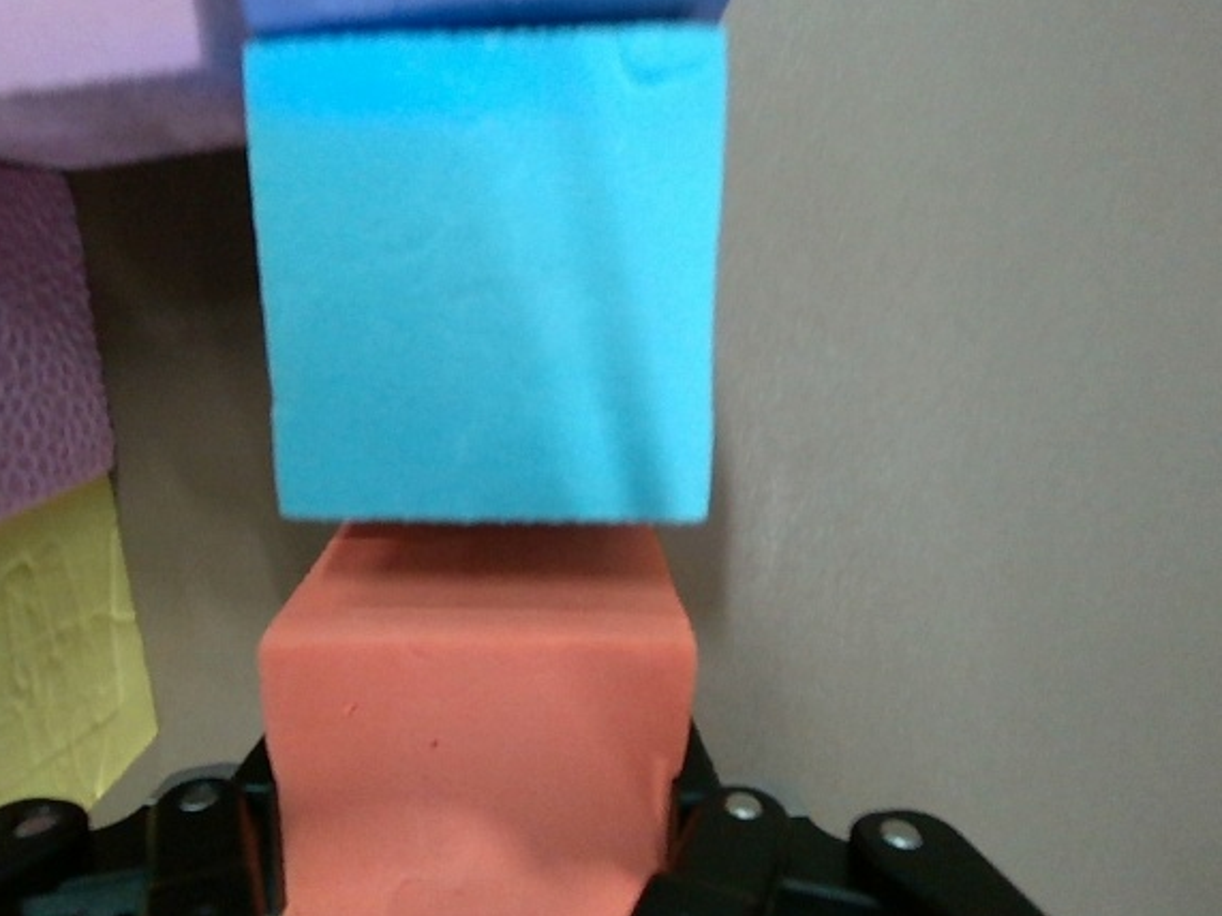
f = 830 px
Query: If the aim is to nudge the yellow block @ x=3, y=690 so it ends up nearer the orange block @ x=478, y=690, should the gripper contact the yellow block @ x=3, y=690 on its left or right side from the camera's perspective?
Result: Left
Query: Nudge the orange block @ x=478, y=690 a little rightward in the picture: are the yellow block @ x=3, y=690 and the orange block @ x=478, y=690 then closer together or further apart?
Result: Further apart
